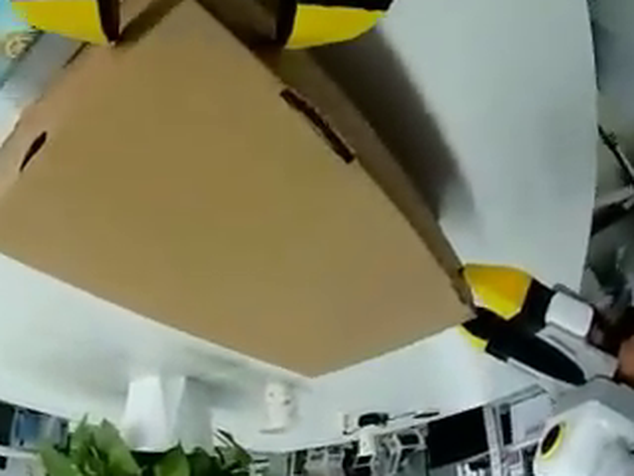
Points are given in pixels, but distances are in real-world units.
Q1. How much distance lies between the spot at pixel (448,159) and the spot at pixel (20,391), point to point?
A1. ~91.0 cm

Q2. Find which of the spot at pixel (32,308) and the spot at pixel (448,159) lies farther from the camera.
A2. the spot at pixel (32,308)

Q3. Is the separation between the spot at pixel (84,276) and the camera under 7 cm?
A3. no

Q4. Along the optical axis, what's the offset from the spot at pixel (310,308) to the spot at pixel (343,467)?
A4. ~499.1 cm

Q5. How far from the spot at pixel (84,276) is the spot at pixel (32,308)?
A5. ~31.1 cm

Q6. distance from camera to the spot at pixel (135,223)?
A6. ~14.4 cm

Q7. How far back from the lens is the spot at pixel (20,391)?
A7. ~69.2 cm

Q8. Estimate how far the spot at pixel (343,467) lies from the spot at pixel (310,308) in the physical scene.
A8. ~589.4 cm

